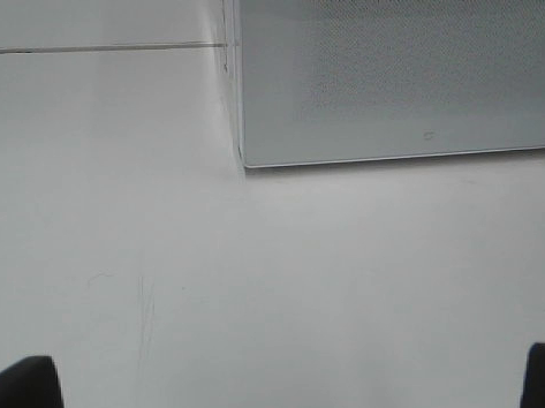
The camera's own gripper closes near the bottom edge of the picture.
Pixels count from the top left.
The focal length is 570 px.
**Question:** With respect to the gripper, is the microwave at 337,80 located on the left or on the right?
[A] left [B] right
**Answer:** [B]

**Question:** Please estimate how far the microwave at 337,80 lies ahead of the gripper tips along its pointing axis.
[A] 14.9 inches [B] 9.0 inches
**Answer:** [A]

